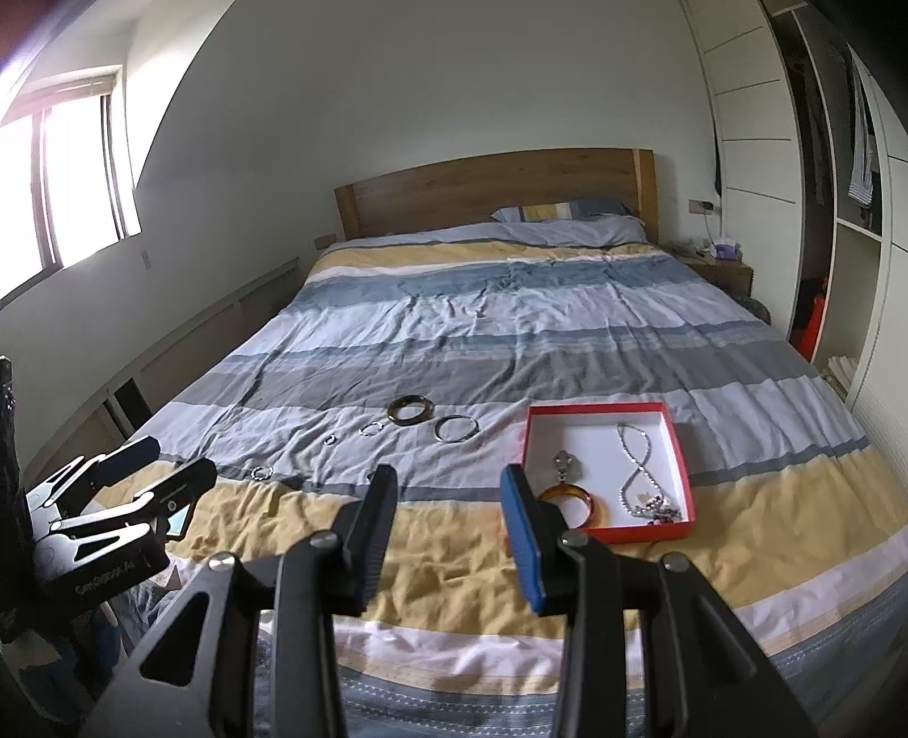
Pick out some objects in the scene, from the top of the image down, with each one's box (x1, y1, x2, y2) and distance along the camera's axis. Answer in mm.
striped pillow: [492, 197, 633, 223]; 1545 mm
wooden nightstand: [673, 254, 753, 297]; 1316 mm
red and white box: [522, 402, 696, 543]; 425 mm
silver necklace: [616, 423, 681, 524]; 337 mm
amber bangle: [539, 483, 595, 528]; 401 mm

